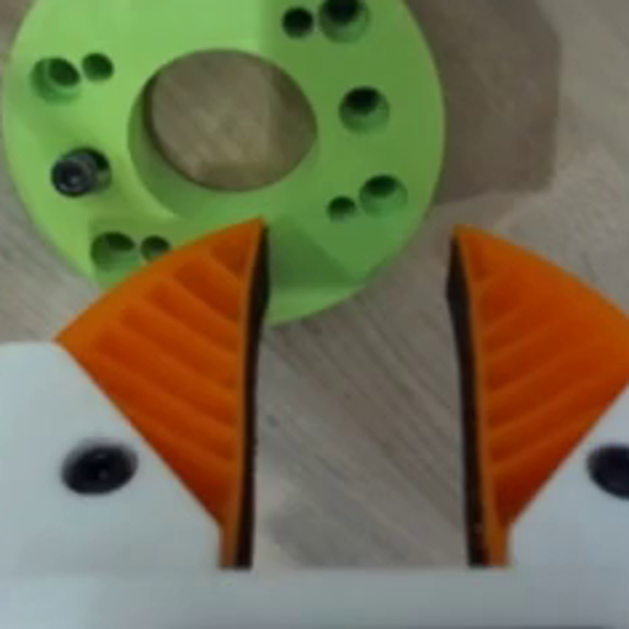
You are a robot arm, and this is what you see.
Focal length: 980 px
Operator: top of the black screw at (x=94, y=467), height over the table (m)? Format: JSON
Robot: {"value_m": 0.123}
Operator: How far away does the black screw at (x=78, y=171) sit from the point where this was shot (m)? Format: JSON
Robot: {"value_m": 0.191}
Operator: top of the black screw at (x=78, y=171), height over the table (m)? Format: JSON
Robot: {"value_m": 0.022}
